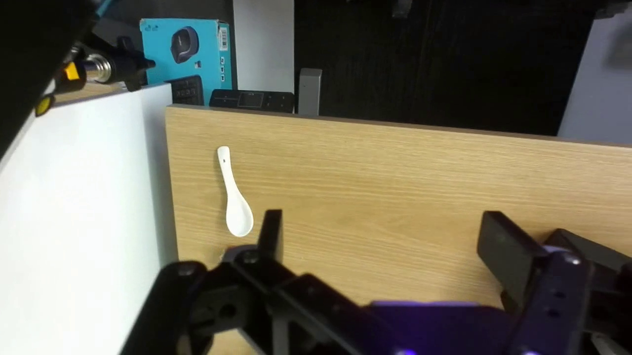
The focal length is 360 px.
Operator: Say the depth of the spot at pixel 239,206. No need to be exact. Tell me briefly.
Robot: I'd say 22 inches.
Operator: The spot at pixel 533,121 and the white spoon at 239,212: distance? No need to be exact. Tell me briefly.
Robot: Somewhere around 39 inches.
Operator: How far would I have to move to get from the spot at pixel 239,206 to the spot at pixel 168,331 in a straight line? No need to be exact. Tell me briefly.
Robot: Looks like 19 inches.
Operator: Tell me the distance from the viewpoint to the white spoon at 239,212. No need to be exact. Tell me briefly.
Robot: 22 inches, roughly.
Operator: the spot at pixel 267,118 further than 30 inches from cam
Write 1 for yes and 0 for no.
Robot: 0
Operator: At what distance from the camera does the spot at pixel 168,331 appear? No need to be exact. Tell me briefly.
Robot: The camera is 3 inches from the spot at pixel 168,331.
